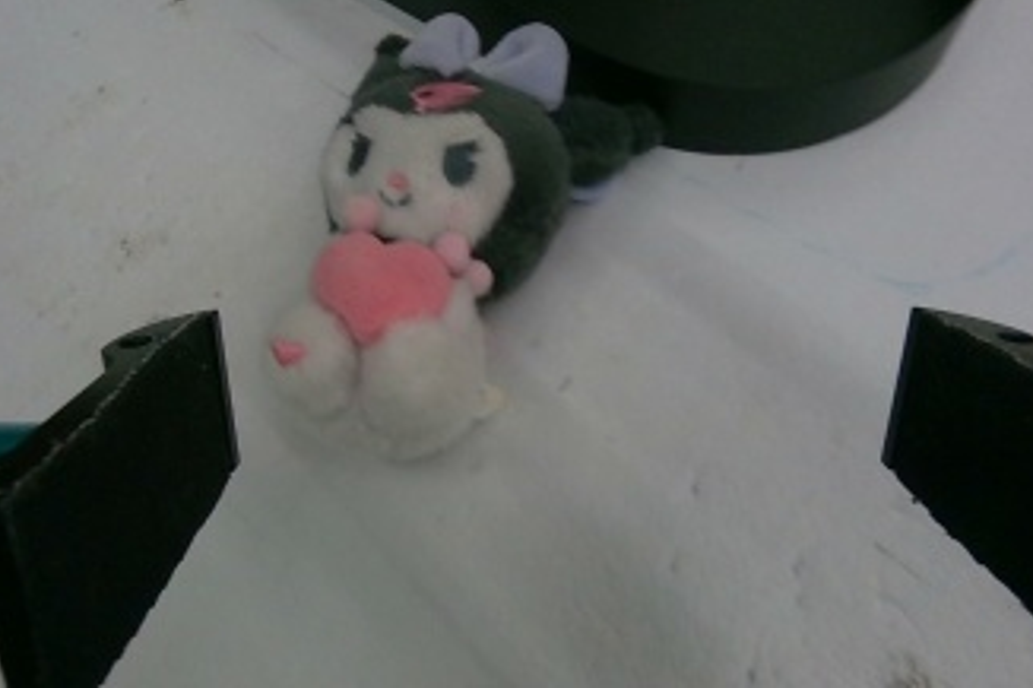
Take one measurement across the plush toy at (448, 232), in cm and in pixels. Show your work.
Real span ≈ 6.0 cm
Endpoints: (324, 158), (525, 278)
Span in pixels = √((525 - 324)² + (278 - 158)²) = 234 px
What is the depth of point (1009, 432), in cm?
7.5
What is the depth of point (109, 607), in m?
0.066
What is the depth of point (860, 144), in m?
0.209
